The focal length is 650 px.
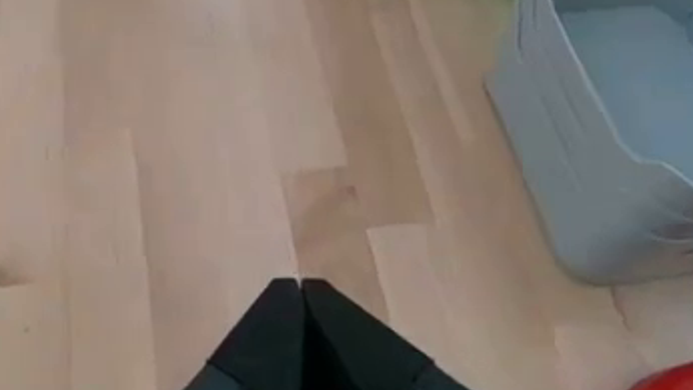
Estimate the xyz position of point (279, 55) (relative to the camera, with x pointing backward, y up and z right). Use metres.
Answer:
(-0.490, 0.106, -0.052)

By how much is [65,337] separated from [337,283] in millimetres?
167

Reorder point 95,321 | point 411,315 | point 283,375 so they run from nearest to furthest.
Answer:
1. point 283,375
2. point 95,321
3. point 411,315

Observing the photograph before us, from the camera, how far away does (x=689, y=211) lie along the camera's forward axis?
33.9cm

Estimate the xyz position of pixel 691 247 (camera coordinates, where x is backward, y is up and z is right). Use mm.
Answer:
(-382, -28, 181)

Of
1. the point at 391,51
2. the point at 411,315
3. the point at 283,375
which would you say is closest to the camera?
the point at 283,375

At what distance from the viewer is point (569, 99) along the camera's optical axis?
14.80 inches

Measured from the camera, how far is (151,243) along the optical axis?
39.4cm

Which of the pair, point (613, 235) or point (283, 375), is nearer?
point (283, 375)

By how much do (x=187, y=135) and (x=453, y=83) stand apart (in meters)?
0.205

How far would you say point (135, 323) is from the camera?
14.44 inches

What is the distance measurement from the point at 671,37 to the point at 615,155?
17.7 centimetres

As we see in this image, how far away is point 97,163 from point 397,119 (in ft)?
0.704

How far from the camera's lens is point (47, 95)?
1.418 ft

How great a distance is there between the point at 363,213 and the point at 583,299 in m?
0.146

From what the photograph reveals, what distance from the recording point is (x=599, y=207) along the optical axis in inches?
14.58

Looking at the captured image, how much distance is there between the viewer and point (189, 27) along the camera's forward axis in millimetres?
488

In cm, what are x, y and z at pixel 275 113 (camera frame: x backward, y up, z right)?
(-46.2, 5.9, -5.2)

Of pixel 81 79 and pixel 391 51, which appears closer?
pixel 81 79

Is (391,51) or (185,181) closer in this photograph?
(185,181)

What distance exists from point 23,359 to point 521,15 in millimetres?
359

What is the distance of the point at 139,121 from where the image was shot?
43.7 centimetres

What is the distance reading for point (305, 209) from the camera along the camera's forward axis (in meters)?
0.429
